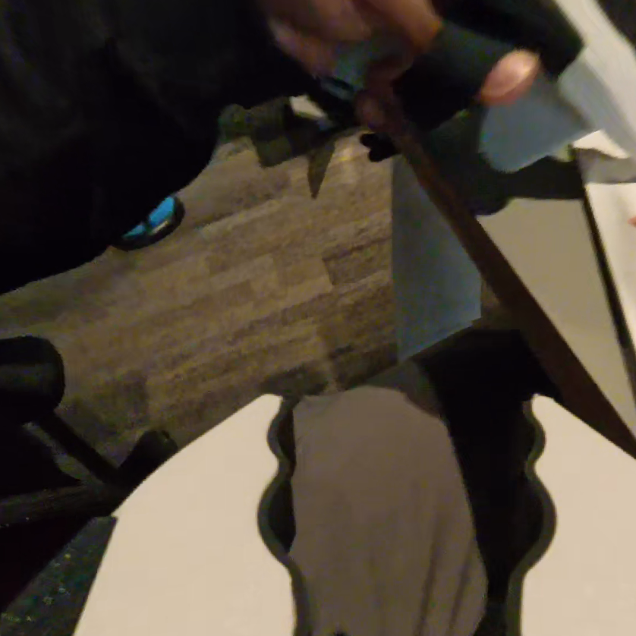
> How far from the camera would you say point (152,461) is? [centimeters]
49.4
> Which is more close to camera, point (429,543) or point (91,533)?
point (91,533)
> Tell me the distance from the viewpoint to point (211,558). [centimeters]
8.1
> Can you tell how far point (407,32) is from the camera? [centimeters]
22.9
